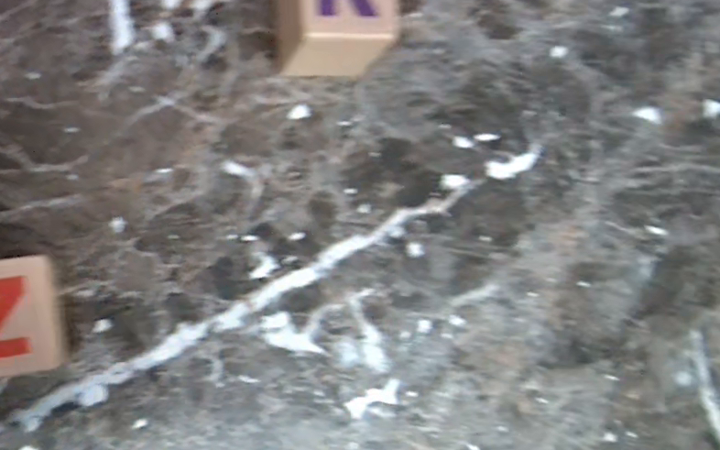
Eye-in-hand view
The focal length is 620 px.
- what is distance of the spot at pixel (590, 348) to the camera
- 24.5cm
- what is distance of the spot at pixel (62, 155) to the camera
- 18.4cm
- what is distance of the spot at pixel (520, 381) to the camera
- 23.3cm
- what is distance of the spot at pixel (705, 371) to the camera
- 26.1cm
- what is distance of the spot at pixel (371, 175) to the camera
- 22.2cm
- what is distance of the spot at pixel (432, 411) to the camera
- 21.9cm
